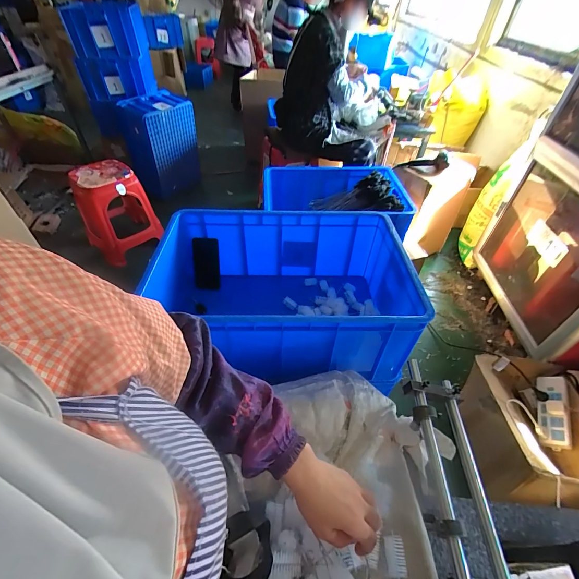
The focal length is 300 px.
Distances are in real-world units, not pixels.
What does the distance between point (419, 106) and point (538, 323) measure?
1.360 metres

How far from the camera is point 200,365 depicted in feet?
1.197

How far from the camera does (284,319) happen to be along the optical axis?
0.595 meters

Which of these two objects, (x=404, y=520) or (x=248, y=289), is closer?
(x=404, y=520)

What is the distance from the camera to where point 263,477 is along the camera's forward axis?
0.473 meters

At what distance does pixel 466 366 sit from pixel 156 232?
6.236 ft

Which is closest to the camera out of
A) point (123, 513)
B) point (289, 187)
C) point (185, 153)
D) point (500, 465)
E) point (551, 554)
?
point (123, 513)

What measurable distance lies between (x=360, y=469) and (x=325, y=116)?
174.8 cm

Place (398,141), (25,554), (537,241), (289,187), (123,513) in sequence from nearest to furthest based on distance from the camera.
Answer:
(25,554) → (123,513) → (537,241) → (289,187) → (398,141)

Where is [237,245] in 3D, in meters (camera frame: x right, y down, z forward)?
(-0.167, -0.141, 0.975)

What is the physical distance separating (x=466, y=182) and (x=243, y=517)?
5.895 feet

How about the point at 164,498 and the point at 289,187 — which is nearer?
the point at 164,498

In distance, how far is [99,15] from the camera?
6.287 ft

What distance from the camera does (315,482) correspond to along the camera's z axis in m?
0.370

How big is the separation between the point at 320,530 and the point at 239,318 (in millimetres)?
353

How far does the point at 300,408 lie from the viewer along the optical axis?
54.0 centimetres

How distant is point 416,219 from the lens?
1.586m

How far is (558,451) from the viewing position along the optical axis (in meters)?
0.957

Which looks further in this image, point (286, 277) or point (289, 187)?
point (289, 187)

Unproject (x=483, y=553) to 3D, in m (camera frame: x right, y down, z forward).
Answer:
(0.273, 0.372, 0.430)

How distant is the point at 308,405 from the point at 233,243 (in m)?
0.590

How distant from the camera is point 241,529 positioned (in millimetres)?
359

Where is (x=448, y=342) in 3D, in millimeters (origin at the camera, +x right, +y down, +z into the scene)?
(770, 259, 1475)
